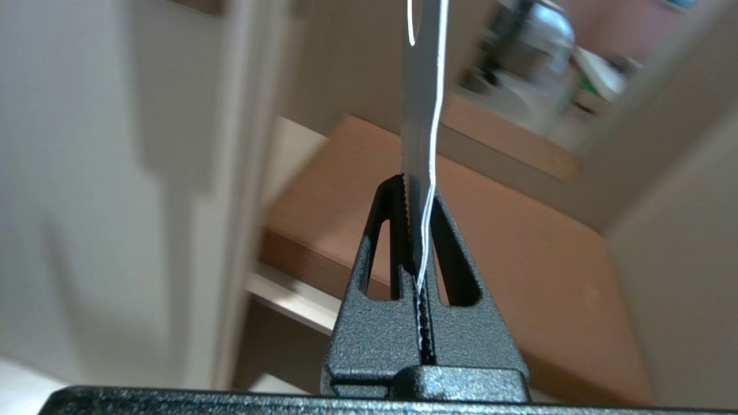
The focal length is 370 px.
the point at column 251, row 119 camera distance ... 28.6 centimeters.
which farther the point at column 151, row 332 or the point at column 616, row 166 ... The point at column 616, row 166.
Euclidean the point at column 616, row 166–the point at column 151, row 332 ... 92.2 centimeters.
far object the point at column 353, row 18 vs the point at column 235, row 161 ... The point at column 353, row 18.
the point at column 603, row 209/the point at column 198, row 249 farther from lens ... The point at column 603, row 209.
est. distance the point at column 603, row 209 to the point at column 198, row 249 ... 86.5 centimeters.
